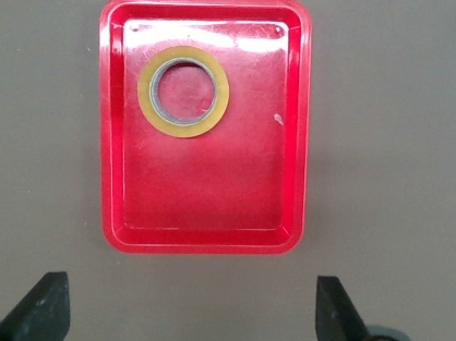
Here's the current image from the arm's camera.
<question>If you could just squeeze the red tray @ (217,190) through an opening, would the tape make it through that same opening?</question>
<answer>yes</answer>
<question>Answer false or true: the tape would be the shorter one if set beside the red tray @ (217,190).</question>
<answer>true</answer>
